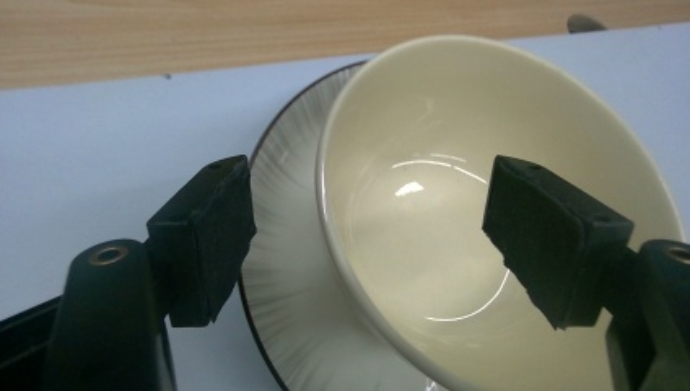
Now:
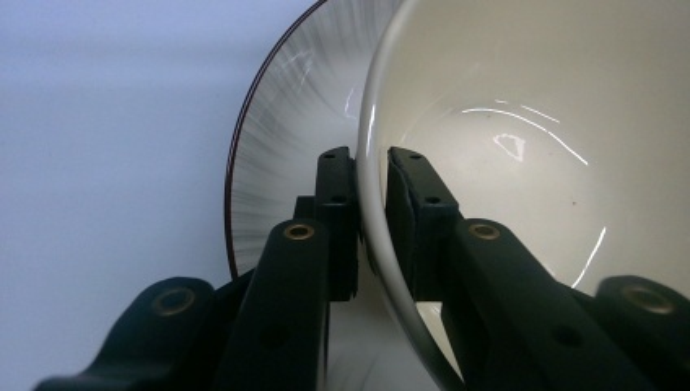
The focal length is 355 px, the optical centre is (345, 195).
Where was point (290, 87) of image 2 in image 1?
[269, 179]
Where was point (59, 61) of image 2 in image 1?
[73, 192]
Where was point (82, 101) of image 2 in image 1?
[97, 222]
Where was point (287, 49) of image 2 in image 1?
[262, 152]
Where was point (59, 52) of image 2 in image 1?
[72, 185]
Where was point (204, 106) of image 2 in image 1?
hidden
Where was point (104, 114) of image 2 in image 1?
[118, 228]
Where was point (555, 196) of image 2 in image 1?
hidden
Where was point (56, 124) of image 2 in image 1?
[78, 245]
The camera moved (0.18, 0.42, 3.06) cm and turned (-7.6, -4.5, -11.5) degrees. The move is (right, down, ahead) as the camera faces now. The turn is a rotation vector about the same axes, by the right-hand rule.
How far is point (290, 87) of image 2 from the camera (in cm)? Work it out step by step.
Same point in image 1: (269, 179)
Lens distortion: small
With the camera's turn undone = (269, 179) rotated by (7.6, 4.5, 11.5) degrees = (306, 120)
Parallax in y = 120 - 87 = 33 px
Pixels from centre = 120 - 195 = -75 px
Depth = (focal length × move down - pixels from centre × move ahead) / parallax = (355 × 0.42 - (-75) × 3.06) / 33 = (149.1 - (-229.5)) / 33 = 378.6 / 33 = 11.5 cm
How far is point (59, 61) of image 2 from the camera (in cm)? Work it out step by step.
Same point in image 1: (73, 192)
Lens distortion: small
With the camera's turn undone = (73, 192) rotated by (7.6, 4.5, 11.5) degrees = (120, 96)
Parallax in x = 120 - 59 = 61 px
Pixels from centre = 120 - 345 = -225 px
Depth = (focal length × move right - pixels from centre × move ahead) / parallax = (355 × 0.18 - (-225) × 3.06) / 61 = (63.9 - (-688.5)) / 61 = 752.4 / 61 = 12.3 cm
